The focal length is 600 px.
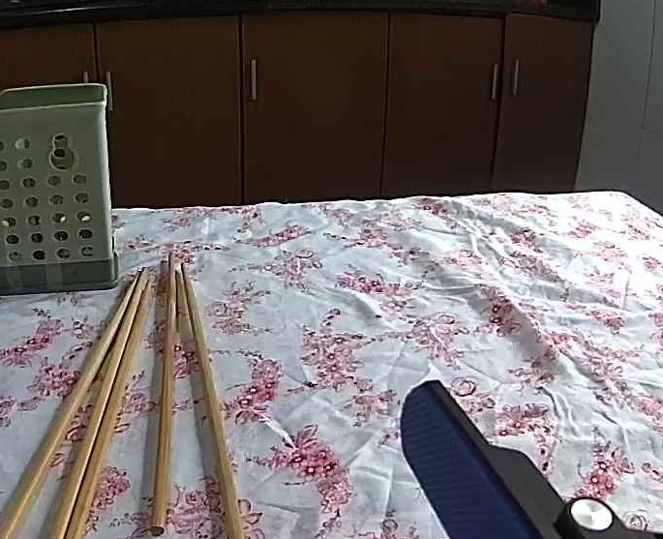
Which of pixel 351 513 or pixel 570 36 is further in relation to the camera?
pixel 570 36

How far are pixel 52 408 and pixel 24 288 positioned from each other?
13.8 centimetres

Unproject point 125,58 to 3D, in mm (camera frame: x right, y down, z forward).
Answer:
(-507, -539, 1387)

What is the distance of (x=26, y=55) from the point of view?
130.2cm

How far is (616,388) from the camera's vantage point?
14.08 inches

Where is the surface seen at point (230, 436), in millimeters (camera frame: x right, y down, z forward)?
(-50, 89, 305)

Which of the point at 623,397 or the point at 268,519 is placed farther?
the point at 623,397

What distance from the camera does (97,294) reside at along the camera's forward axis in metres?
0.41

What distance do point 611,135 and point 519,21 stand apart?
47.0 centimetres

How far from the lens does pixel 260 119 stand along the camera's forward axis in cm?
156.9

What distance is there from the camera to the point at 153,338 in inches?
14.75

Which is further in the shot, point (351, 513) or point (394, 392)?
point (394, 392)

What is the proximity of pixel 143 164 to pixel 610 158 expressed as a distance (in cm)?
145.6

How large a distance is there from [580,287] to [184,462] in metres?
0.35

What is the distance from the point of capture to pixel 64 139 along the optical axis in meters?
0.36

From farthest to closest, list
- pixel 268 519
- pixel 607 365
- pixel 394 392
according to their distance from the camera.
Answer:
1. pixel 607 365
2. pixel 394 392
3. pixel 268 519

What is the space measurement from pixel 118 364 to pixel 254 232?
0.718 feet

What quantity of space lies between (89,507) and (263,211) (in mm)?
364

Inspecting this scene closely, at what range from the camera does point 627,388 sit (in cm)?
35.8

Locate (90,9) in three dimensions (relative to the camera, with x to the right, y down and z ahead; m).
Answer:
(-0.573, -0.653, 1.298)

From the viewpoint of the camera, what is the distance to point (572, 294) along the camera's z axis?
0.47 meters

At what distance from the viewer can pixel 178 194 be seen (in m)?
1.60

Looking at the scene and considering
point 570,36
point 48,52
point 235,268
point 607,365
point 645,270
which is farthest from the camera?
point 570,36
